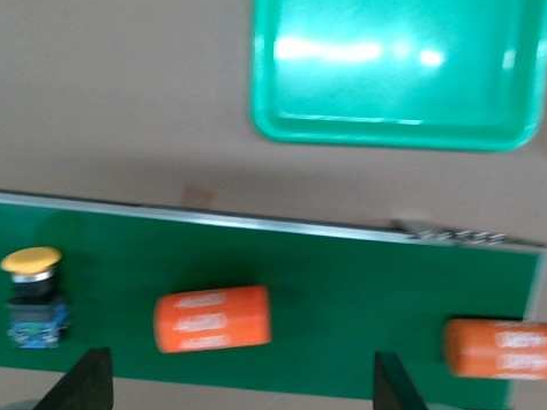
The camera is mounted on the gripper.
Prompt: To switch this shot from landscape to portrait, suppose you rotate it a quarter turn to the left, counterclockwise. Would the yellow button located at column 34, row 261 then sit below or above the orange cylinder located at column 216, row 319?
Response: below

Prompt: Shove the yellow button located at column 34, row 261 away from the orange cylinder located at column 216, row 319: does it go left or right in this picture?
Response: left

